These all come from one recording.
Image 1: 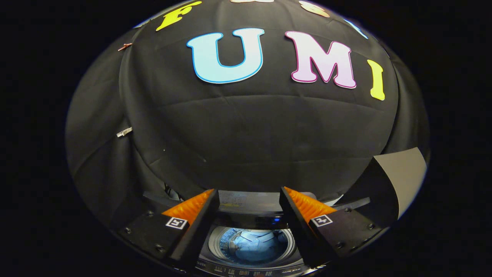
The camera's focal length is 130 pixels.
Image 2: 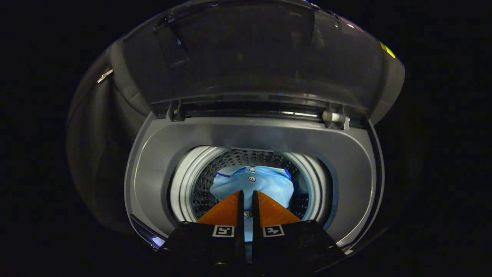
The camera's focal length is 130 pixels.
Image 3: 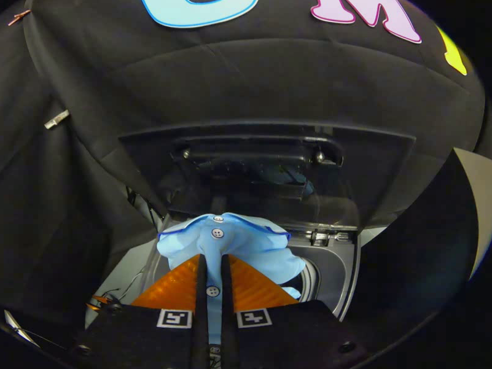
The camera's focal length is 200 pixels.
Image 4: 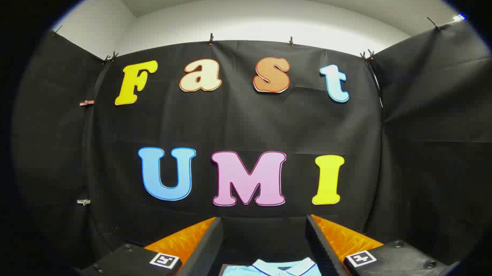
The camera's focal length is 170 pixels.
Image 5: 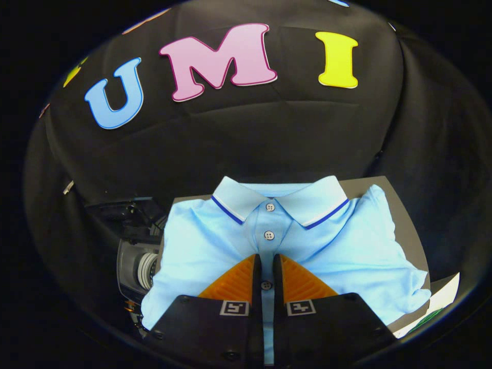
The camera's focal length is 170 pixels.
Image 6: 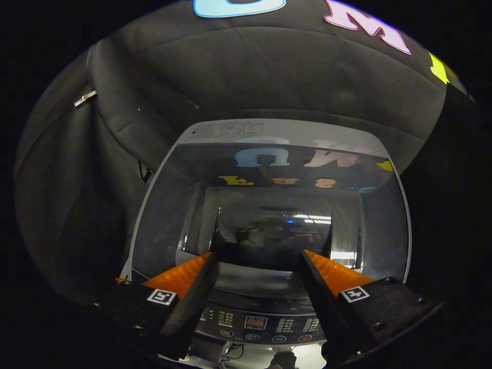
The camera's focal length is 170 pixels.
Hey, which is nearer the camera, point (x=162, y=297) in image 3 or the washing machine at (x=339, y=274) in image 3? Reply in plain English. point (x=162, y=297) in image 3
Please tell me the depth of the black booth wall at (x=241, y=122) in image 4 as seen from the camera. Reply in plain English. The black booth wall at (x=241, y=122) in image 4 sits about 86.6 cm away.
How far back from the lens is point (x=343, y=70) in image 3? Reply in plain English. I'd say 37.9 cm.
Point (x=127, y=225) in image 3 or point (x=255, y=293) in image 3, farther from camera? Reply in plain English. Point (x=127, y=225) in image 3 is deeper.
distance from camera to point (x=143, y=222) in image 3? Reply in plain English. Looks like 91.6 cm.
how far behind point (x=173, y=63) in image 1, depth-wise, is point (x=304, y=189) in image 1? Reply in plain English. Close to 34.4 cm.
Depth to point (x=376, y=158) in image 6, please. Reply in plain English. It's about 18.5 cm away.
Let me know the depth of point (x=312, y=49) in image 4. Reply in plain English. The depth is 98.7 cm.
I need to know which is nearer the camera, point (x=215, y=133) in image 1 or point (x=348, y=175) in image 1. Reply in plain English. That would be point (x=215, y=133) in image 1.
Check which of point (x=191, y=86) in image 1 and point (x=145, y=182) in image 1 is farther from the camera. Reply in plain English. Point (x=145, y=182) in image 1, by depth.
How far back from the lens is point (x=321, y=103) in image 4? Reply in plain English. Looks like 89.1 cm.
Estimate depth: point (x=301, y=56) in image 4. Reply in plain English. Depth: 96.6 cm.
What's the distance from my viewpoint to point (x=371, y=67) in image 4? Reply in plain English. 91.7 cm from the camera.
